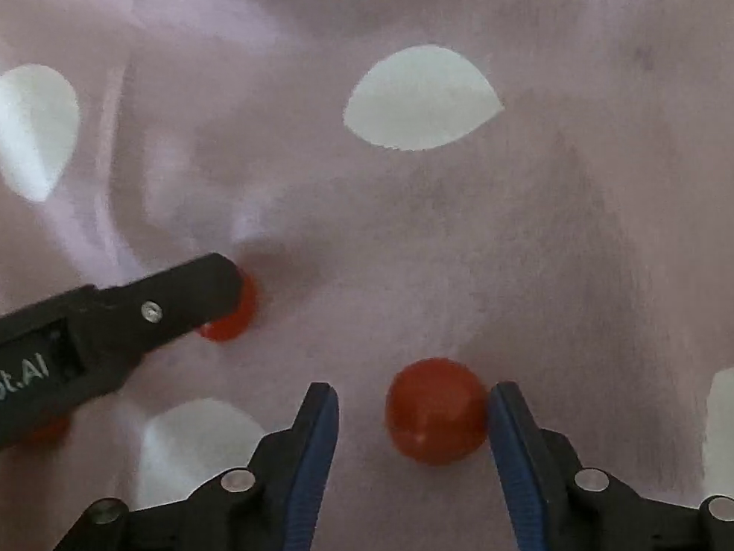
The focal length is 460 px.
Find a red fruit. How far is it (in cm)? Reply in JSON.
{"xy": [434, 410], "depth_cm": 11.4}
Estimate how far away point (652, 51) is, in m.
0.18
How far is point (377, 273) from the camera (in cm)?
16.4
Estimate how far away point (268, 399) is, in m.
0.16
